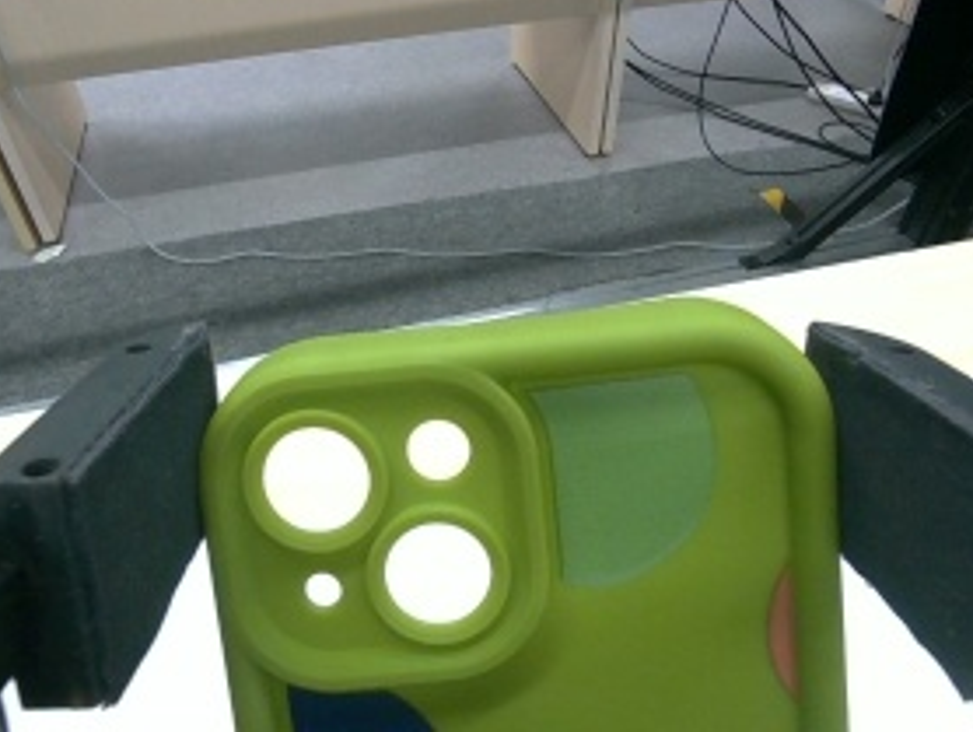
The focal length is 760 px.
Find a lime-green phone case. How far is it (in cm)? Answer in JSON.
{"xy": [519, 499], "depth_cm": 8.7}
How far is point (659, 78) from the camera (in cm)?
196.1
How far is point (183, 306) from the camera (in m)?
1.405
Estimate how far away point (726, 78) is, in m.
1.956
